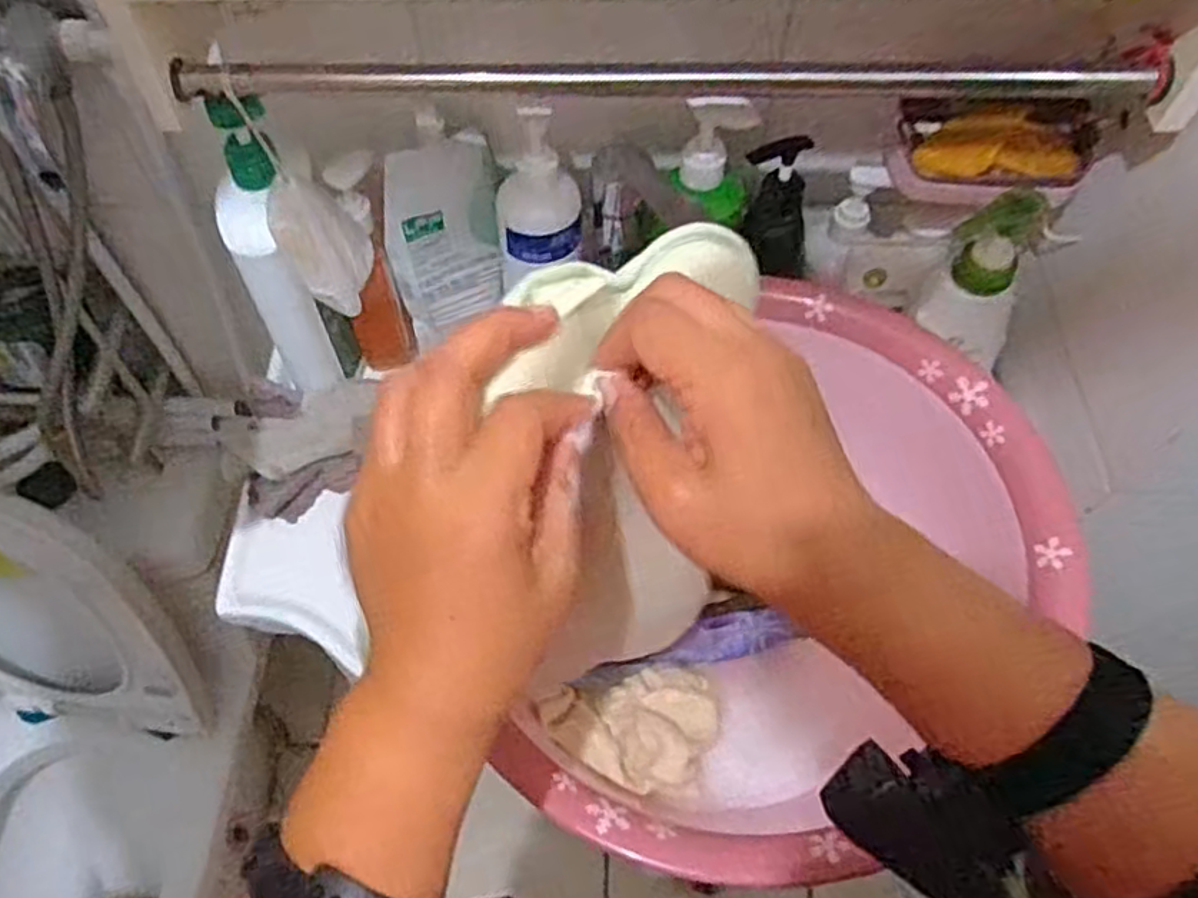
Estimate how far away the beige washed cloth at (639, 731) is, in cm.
57.3
